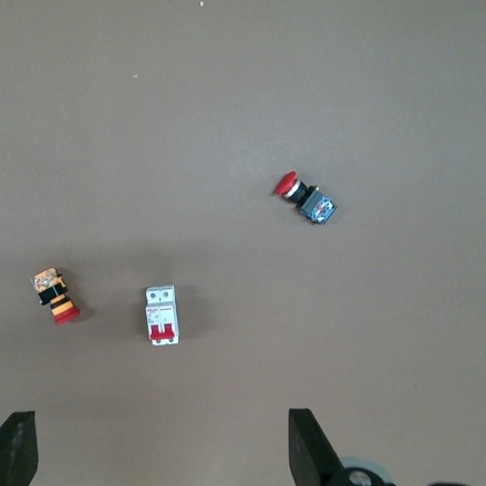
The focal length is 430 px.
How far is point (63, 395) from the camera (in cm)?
64.5
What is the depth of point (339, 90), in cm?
57.7
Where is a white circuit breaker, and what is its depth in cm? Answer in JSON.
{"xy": [162, 320], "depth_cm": 56.4}
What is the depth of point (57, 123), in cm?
58.9
